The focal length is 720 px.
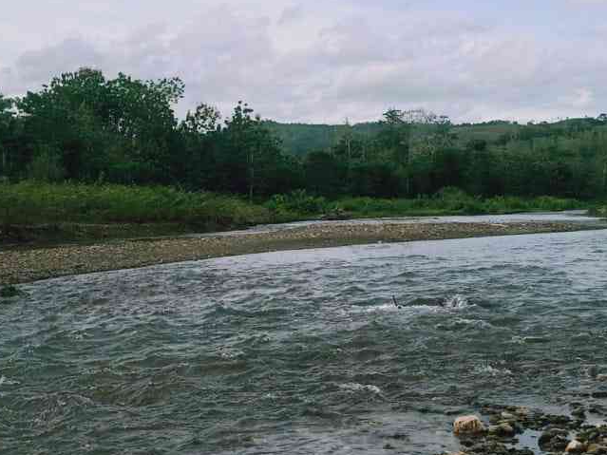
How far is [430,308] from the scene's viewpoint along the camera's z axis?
1905 centimetres

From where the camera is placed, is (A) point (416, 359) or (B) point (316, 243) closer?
(A) point (416, 359)

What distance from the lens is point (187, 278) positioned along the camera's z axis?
1040 inches

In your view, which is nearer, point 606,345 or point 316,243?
point 606,345

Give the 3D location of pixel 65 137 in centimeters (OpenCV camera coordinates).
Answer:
(-2593, -974, 7754)

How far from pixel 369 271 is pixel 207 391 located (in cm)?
1713

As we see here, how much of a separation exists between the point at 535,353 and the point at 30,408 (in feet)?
29.9

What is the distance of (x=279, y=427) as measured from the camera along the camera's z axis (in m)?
9.98

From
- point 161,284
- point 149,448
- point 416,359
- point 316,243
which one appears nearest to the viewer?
point 149,448

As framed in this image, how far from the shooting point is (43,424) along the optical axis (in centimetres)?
1013

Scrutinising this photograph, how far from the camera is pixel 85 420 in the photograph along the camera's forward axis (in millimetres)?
10335

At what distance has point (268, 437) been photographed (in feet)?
31.5

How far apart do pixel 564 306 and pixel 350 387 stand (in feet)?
30.2

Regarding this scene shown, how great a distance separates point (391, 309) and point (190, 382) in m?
8.02

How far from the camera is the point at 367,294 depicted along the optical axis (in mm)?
21840

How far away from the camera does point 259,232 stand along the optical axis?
55.2 meters

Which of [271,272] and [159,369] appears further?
[271,272]

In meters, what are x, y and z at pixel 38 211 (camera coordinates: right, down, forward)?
(-18.22, -1.07, 48.86)

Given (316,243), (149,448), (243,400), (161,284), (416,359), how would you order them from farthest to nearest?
1. (316,243)
2. (161,284)
3. (416,359)
4. (243,400)
5. (149,448)

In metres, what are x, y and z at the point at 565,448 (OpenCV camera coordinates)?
(3.06, 2.60, 8.53)

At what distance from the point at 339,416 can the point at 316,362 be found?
3.13 metres

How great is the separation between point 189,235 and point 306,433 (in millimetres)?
43687

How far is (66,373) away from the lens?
507 inches
